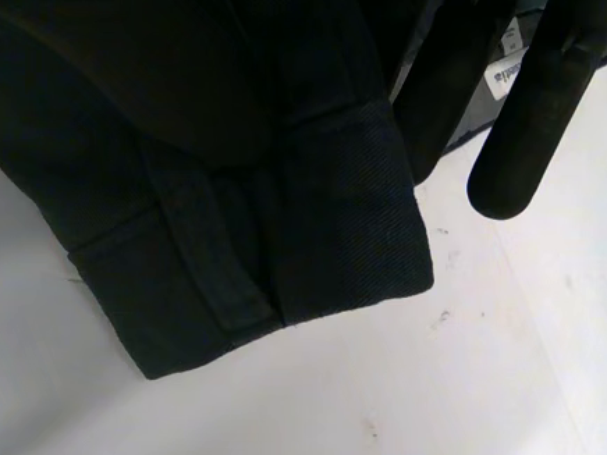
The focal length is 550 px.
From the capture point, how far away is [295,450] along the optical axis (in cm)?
17.3

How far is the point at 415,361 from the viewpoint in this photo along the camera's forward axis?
0.677 ft

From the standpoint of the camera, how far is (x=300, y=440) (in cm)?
17.4

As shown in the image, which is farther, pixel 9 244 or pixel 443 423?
pixel 443 423

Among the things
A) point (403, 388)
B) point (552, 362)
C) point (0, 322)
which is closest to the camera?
point (0, 322)

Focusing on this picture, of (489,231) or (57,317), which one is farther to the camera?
(489,231)

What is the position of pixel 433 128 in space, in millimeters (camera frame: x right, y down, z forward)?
(31, -24, 129)

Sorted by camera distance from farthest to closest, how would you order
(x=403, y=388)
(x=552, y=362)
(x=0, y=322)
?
1. (x=552, y=362)
2. (x=403, y=388)
3. (x=0, y=322)

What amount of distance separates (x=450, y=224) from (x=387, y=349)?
0.062m

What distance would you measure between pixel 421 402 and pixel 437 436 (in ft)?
0.050

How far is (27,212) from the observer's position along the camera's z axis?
14.0cm

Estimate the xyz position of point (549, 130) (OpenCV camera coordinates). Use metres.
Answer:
(0.054, -0.021, 0.117)

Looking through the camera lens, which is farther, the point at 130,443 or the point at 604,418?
the point at 604,418

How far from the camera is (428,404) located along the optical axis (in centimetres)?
20.7

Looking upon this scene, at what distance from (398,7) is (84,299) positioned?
0.355 ft

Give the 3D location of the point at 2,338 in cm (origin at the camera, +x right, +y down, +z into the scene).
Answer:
(-7.1, 2.6, 13.4)

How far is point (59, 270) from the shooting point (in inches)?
5.62

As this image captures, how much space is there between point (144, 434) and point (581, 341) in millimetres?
220

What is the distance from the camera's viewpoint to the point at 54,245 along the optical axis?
0.469 feet

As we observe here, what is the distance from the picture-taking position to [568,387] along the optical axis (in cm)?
26.0

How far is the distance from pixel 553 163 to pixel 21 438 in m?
0.260

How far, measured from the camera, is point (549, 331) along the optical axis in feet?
0.845

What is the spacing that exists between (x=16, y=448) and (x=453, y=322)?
0.155 metres
